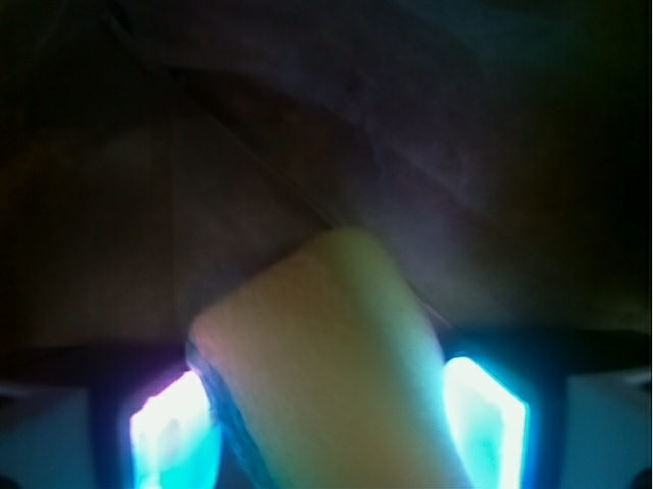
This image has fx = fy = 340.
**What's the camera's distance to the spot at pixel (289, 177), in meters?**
0.076 metres.

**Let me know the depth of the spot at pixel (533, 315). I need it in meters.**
0.072 metres.

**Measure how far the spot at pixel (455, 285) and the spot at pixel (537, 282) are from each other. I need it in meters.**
0.018 metres.

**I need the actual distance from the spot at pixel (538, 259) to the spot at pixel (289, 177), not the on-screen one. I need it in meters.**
0.058 metres.

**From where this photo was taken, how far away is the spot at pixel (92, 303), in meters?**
0.068 metres.

